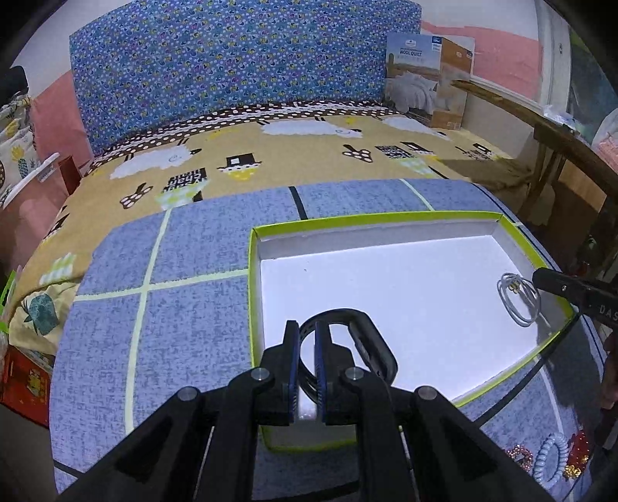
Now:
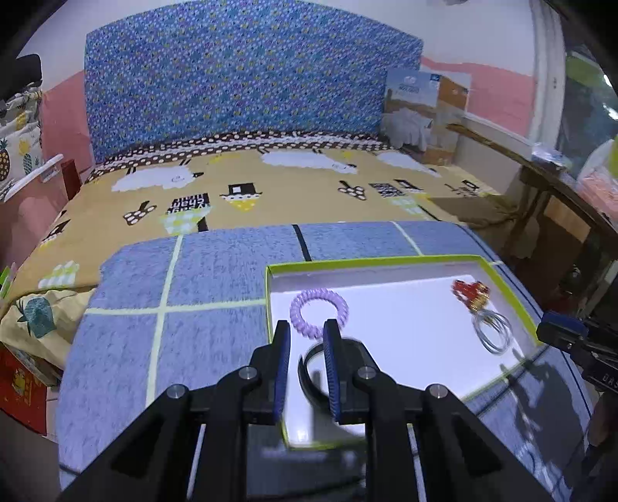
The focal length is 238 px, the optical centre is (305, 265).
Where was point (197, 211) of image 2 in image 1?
[194, 186]
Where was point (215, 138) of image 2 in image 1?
[213, 115]
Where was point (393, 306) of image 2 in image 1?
[404, 269]
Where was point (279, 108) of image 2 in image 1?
[277, 79]
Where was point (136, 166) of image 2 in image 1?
[134, 152]
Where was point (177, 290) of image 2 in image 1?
[161, 266]
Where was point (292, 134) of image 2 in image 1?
[293, 104]
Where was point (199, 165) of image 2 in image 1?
[197, 142]
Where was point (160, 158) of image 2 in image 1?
[158, 141]
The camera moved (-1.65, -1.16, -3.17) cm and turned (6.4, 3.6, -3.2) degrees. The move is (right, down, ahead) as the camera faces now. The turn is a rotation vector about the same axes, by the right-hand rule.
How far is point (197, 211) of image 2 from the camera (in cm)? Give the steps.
Same point in image 1: (194, 186)
Lens distortion: too large to triangulate
Estimated depth ≈ 46.2 cm
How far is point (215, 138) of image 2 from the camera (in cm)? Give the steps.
Same point in image 1: (213, 115)
Lens distortion: too large to triangulate
Estimated depth ≈ 98.3 cm
